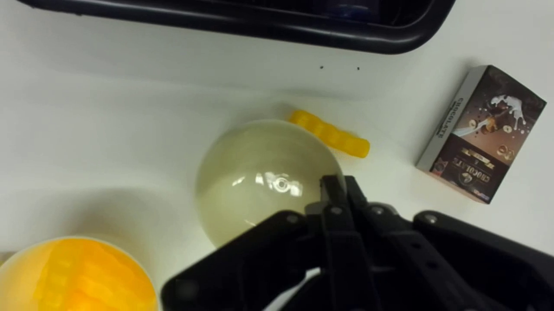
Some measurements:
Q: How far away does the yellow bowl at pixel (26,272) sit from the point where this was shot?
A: 16 cm
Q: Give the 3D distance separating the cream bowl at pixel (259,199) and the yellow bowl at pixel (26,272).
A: 12 cm
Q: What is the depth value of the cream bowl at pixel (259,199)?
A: 18 cm
